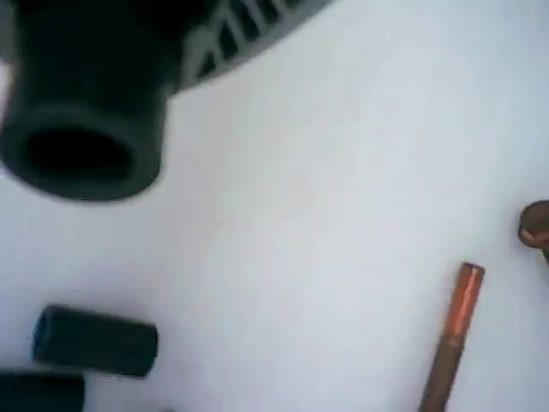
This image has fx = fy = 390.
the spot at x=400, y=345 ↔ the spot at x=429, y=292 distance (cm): 3.7
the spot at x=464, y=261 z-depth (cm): 24.2
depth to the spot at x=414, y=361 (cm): 23.4
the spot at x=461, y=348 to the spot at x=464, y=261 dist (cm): 5.2
